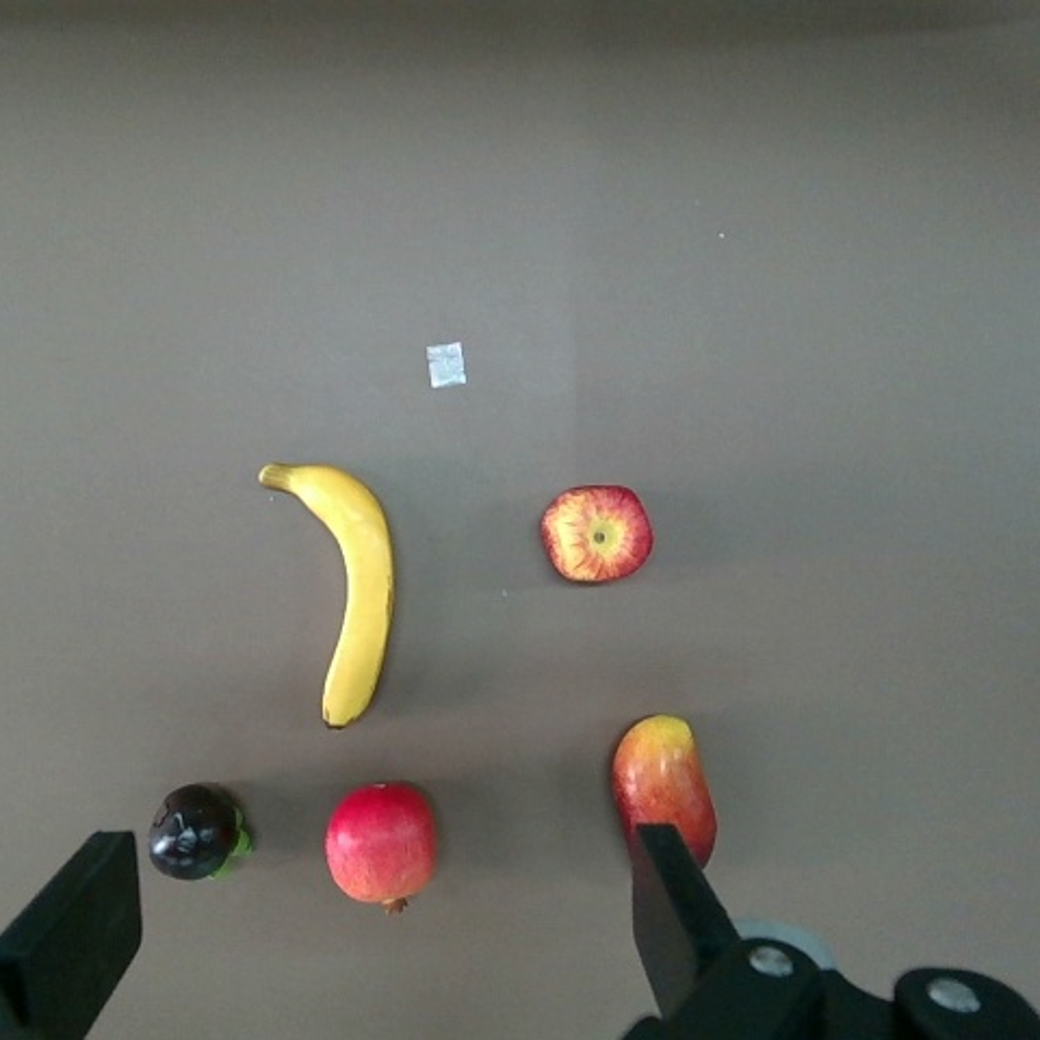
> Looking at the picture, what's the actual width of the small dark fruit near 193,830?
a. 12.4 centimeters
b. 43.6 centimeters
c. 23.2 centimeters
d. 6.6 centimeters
d.
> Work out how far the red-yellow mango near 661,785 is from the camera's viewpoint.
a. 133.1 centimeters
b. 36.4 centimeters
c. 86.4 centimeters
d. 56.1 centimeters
d.
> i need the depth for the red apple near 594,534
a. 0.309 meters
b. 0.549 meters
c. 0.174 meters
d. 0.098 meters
b.
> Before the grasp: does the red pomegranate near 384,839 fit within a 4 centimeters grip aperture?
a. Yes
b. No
b.
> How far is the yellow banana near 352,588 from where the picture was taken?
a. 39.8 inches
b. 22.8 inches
b.
